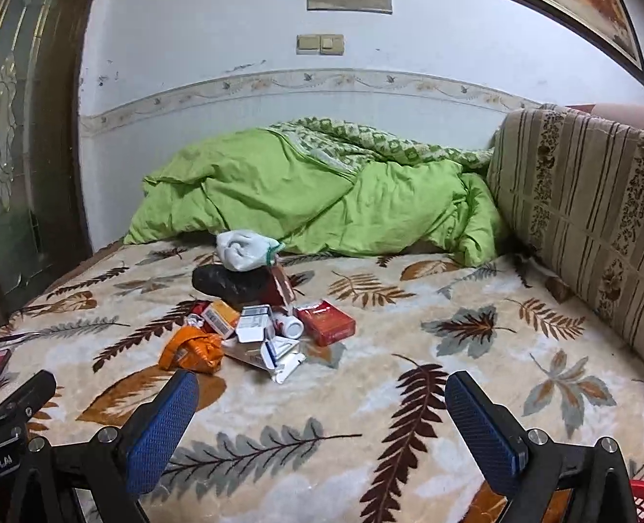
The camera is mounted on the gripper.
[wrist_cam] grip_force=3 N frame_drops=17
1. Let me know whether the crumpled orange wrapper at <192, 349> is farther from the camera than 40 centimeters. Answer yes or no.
no
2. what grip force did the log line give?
The logged grip force was 3 N.
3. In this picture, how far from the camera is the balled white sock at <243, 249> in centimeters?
around 36.6 centimeters
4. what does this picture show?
An open gripper faces a bed with a leaf-patterned cover, where a small heap of packets and crumpled items sits in front of a bunched-up green quilt.
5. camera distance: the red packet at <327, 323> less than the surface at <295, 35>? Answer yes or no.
yes
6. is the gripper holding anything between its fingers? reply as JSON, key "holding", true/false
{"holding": false}
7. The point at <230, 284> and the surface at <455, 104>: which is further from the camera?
the surface at <455, 104>
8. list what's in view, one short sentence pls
A leaf-print bed cover, a green quilt, a striped cushion, a pile of small boxes and wrappers, a light switch and two gripper fingers with blue pads.
